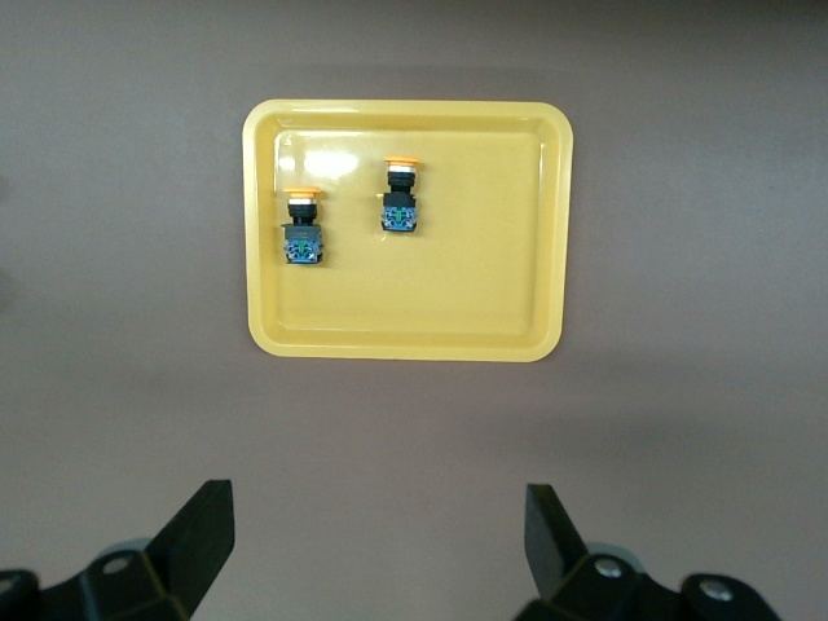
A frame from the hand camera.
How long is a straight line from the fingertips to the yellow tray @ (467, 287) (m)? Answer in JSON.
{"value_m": 0.407}
